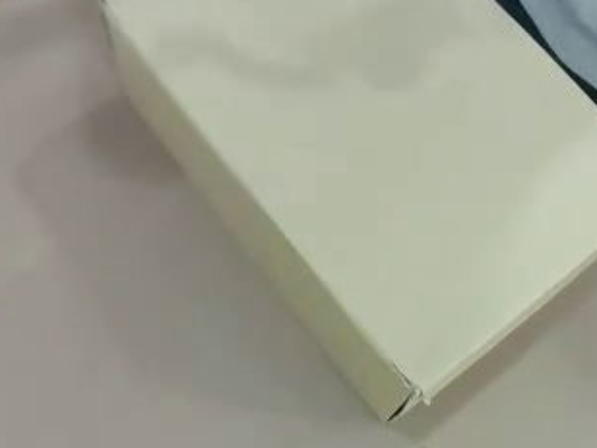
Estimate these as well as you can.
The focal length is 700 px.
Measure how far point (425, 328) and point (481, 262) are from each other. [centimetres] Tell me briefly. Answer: They're about 5 centimetres apart.
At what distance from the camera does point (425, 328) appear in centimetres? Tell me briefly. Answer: That's 36 centimetres.
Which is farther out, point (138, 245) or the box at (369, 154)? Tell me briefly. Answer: Point (138, 245), it's more distant.
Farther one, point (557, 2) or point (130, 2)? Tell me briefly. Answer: Point (557, 2), it's more distant.
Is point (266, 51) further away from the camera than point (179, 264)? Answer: No
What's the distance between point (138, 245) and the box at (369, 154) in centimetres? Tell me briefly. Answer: Looks like 20 centimetres.
